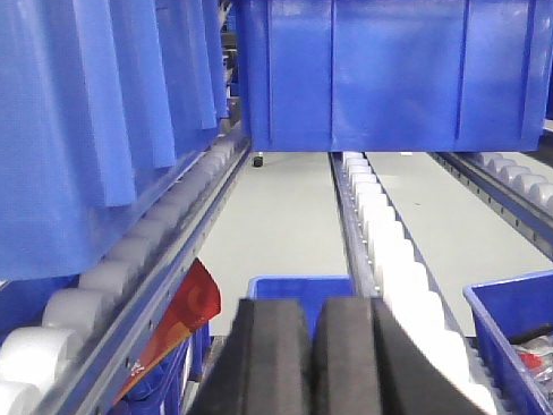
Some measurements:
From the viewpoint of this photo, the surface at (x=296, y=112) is 23.7 inches away.
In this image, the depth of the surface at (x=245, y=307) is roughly 4.2 inches.
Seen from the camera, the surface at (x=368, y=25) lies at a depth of 22.3 inches.
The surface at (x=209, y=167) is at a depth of 23.4 inches.
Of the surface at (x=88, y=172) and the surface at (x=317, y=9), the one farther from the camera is the surface at (x=317, y=9).
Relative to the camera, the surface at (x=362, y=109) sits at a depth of 23.6 inches.
